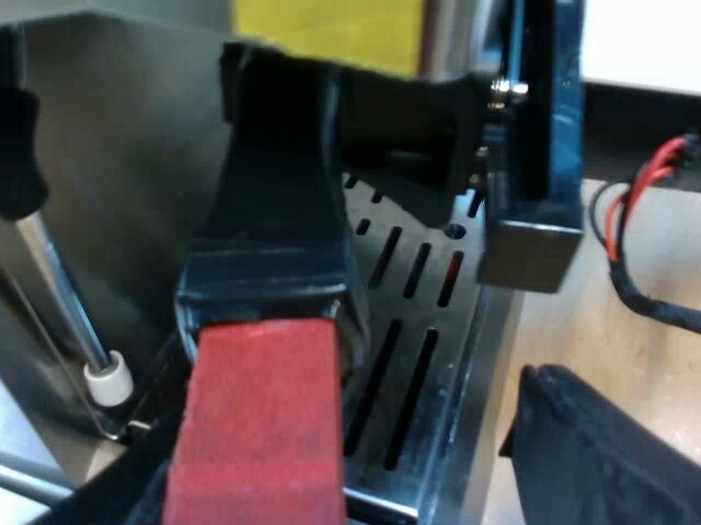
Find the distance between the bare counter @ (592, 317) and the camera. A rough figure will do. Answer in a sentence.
The depth of the bare counter @ (592, 317) is 35 cm.
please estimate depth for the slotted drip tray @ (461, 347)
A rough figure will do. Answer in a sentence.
The slotted drip tray @ (461, 347) appears at a camera distance of 27 cm.
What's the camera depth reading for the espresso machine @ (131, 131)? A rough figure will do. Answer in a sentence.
The range from the camera to the espresso machine @ (131, 131) is 20 cm.
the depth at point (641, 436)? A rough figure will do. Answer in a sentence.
Seen from the camera, point (641, 436) lies at a depth of 9 cm.
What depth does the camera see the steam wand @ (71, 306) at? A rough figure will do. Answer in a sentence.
Seen from the camera, the steam wand @ (71, 306) lies at a depth of 19 cm.
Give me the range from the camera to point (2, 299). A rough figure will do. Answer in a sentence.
The distance from the camera to point (2, 299) is 17 cm.
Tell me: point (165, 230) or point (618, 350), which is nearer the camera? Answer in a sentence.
Of point (165, 230) and point (618, 350), the camera is closer to point (165, 230).
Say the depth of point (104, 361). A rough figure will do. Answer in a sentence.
The depth of point (104, 361) is 21 cm.
